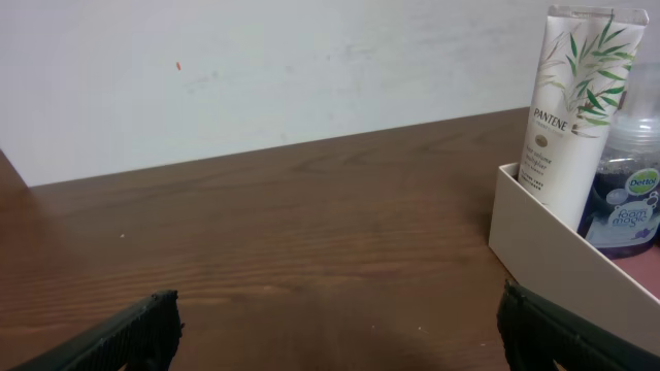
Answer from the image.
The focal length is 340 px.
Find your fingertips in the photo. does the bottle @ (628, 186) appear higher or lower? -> higher
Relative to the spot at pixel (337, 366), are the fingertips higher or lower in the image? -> higher
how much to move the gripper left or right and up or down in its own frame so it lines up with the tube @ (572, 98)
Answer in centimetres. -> right 15.6 cm, up 2.9 cm
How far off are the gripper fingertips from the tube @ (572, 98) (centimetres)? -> approximately 21.7 cm
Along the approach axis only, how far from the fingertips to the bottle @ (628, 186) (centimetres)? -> approximately 16.1 cm
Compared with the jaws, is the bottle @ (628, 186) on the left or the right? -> right
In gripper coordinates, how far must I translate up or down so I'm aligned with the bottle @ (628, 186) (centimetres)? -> down 4.1 cm
